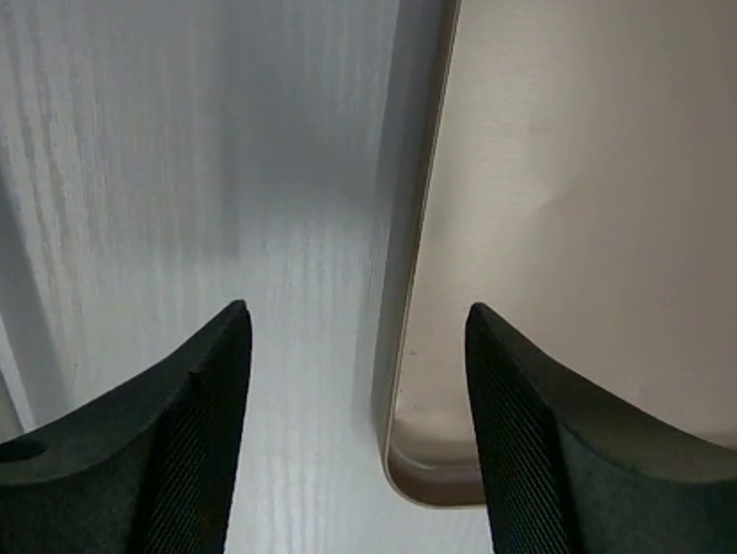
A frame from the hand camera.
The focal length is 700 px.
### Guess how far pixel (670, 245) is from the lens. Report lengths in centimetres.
18.6 centimetres

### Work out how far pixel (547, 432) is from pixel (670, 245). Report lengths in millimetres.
124 millimetres

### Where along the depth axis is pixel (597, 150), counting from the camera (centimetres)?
16.7 centimetres

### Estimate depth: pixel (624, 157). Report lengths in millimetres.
170 millimetres

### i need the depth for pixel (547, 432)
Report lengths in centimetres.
8.2 centimetres

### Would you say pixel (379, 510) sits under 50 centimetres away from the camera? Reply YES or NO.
YES

